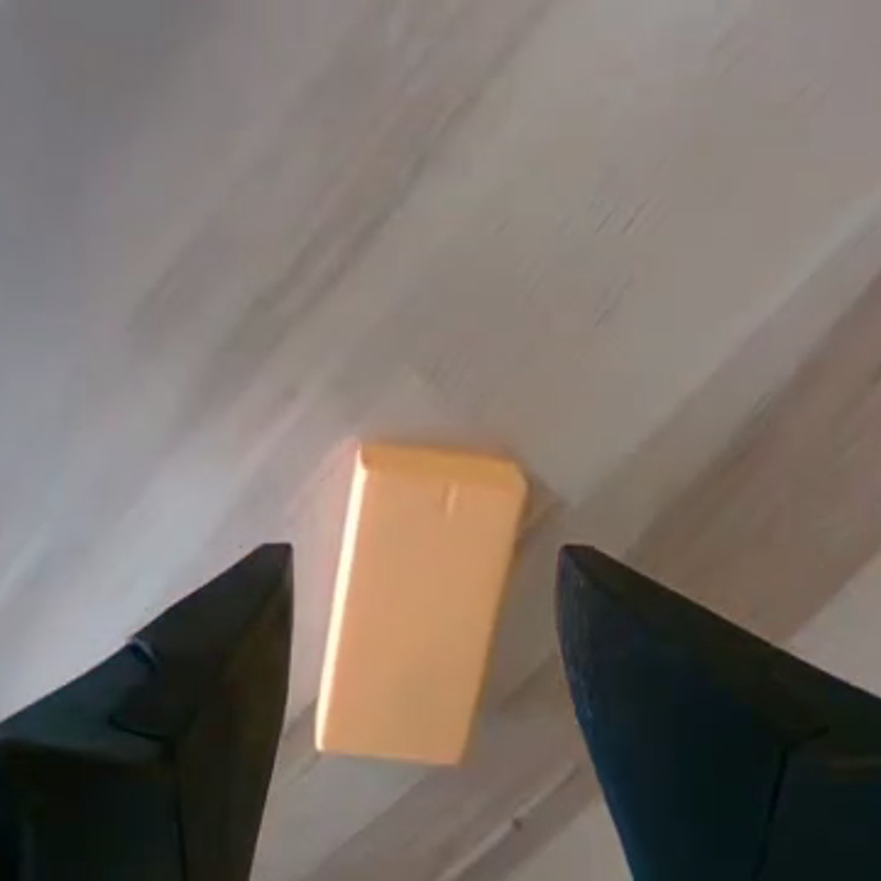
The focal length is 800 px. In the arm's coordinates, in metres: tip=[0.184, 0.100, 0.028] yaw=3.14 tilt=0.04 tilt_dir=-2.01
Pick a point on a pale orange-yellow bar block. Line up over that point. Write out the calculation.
Pale orange-yellow bar block: at (434, 498)
Going straight down, the gripper lands at: (421, 505)
Gap right in the picture ≈ 0.003 m
Gap up in the picture ≈ 0.001 m
Picture right, in the arm's axes = (cos(yaw), sin(yaw)) = (cos(3.14), sin(3.14)) = (-1.000, 0.002)
Picture up, in the arm's axes = (-sin(yaw), cos(yaw)) = (-0.002, -1.000)
Move = gap right × picture right + gap up × picture up = 0.003 × (-1.000, 0.002) + 0.001 × (-0.002, -1.000) = (-0.003, -0.001) m
Target = tip + move = (0.184, 0.100) + (-0.003, -0.001) = (0.181, 0.099) m
Distance to move = √((-0.003)² + (-0.001)²) = 0.003 m
Lined up before the move (within 0.02 m)? 0.003 < 0.02, so yes
